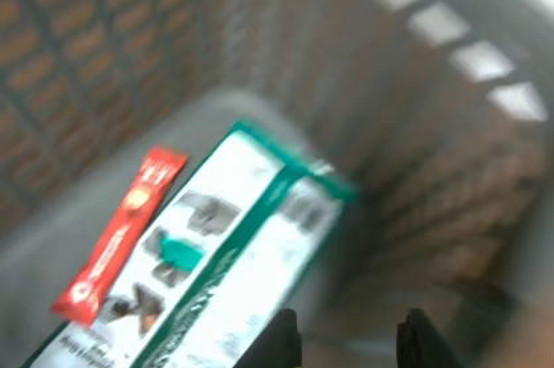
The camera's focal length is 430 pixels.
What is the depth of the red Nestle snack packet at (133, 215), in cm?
35.3
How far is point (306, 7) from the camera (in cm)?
31.8
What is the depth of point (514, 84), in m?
0.247
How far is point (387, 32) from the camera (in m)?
0.287
